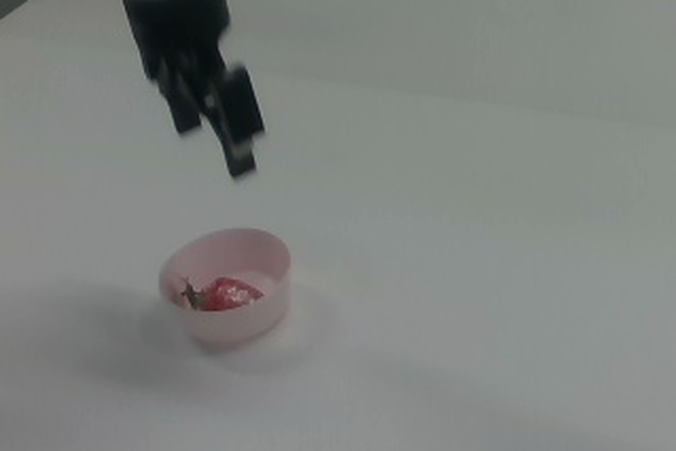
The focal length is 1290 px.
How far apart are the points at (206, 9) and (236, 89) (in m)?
0.063
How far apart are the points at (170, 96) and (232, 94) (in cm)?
12.9
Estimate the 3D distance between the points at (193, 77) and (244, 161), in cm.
7.8
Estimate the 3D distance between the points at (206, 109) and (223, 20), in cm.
6.9
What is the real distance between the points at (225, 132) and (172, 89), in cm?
9.8
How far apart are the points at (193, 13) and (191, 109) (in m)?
0.149
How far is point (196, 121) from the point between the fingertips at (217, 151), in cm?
4.5
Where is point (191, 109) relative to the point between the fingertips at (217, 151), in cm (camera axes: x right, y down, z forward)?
-2.4, -3.5, 2.2
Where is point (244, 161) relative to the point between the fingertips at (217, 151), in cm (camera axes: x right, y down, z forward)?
2.8, 0.8, -5.1
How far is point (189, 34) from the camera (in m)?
0.949
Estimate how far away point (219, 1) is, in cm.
96.2
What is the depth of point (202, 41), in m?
0.956
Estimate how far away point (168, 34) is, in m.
0.946
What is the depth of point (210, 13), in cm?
95.3
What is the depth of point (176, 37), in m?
0.947
